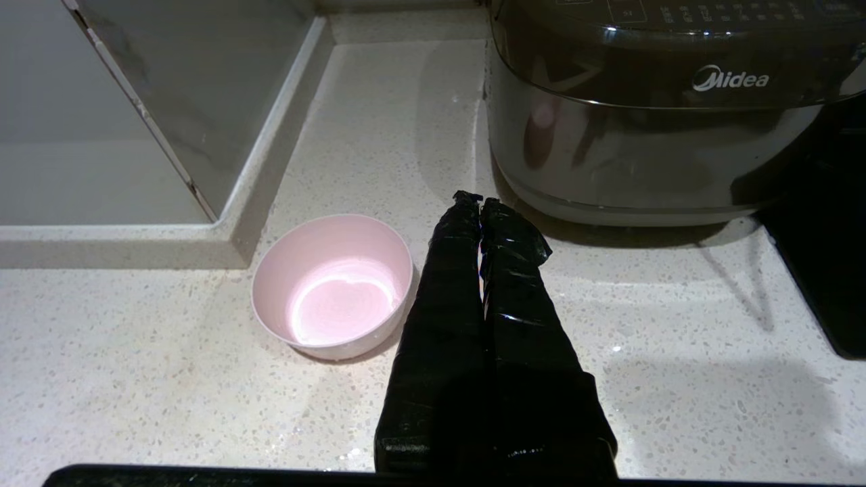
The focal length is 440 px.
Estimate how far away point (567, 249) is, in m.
0.378
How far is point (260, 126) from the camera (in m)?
0.439
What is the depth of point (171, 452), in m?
0.299
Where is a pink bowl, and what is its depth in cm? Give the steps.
Position in the image: (332, 281)
Opposite edges: (260, 263), (402, 305)
Size in the image = sqrt((402 - 260)^2 + (305 - 263)^2) = 148 px
True size: about 11.4 cm
Depth = focal length * true size / size in the image = 440 * 11.4 / 148 = 33.9 cm
